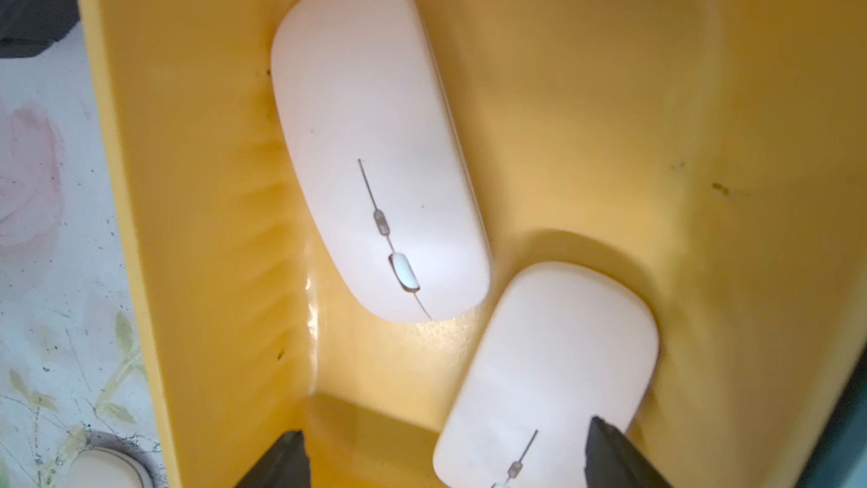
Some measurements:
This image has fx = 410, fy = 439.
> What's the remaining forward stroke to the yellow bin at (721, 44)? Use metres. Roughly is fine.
About 0.05 metres.
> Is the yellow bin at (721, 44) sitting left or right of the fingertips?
Right.
